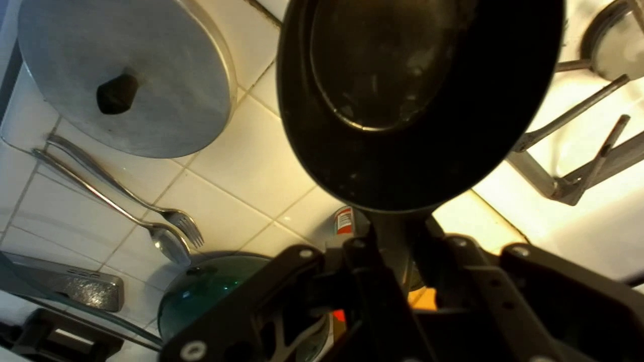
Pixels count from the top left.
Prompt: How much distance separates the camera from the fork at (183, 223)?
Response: 42.0 cm

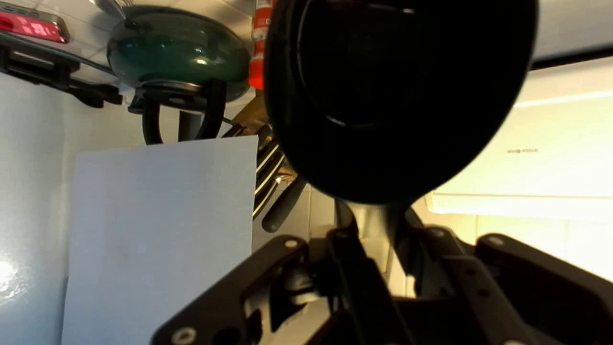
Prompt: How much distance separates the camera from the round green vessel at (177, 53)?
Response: 45.7 cm

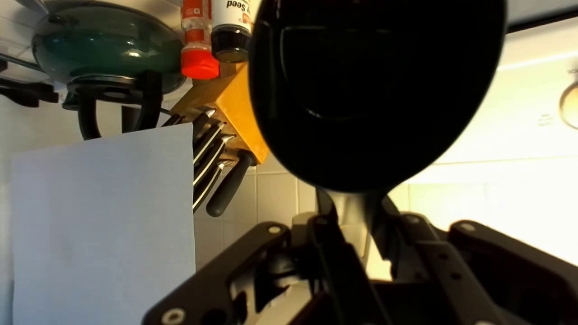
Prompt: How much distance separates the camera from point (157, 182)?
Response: 36.8 cm

